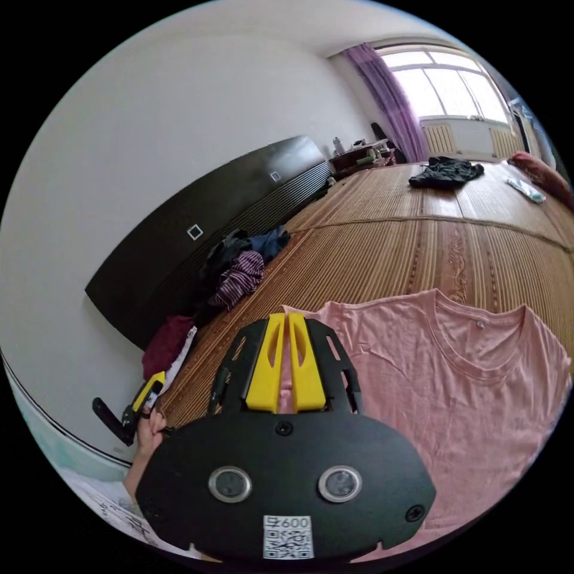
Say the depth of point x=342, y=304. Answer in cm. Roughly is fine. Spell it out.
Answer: Forty-two centimetres.
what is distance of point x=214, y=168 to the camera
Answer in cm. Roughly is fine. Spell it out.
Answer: One hundred two centimetres.
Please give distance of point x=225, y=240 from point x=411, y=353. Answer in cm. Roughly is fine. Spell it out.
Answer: Eighty-six centimetres.
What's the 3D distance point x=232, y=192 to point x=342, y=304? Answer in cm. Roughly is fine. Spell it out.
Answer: One hundred twenty centimetres.
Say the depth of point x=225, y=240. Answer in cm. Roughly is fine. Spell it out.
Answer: Seventy-nine centimetres.
